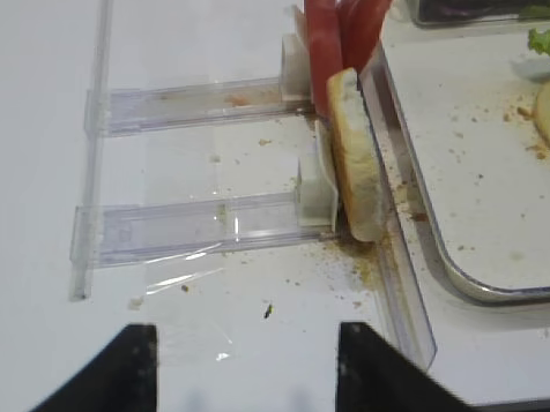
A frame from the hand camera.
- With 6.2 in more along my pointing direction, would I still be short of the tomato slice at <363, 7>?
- Yes.
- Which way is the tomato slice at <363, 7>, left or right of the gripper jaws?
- I'm going with right.
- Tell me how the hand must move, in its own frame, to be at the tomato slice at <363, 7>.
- Move 2.7 in to the right, 2.8 in up and 9.5 in forward.
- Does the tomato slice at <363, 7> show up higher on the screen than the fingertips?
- Yes.
